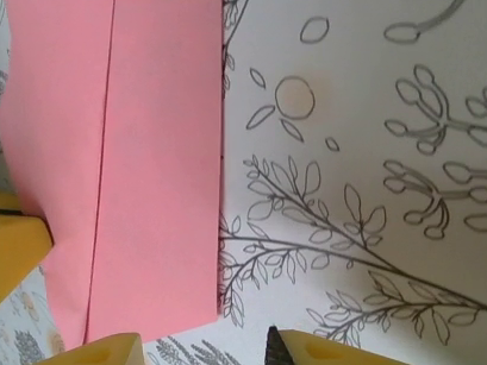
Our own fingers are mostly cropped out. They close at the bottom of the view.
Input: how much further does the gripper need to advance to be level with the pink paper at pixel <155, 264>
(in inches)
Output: 2.0 inches
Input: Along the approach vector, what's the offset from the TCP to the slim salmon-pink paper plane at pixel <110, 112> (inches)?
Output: 2.4 inches
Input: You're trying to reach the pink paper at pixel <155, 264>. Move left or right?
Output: left
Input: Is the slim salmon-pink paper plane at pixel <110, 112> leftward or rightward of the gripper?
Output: left
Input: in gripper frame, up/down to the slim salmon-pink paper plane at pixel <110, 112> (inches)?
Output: up 1.2 inches
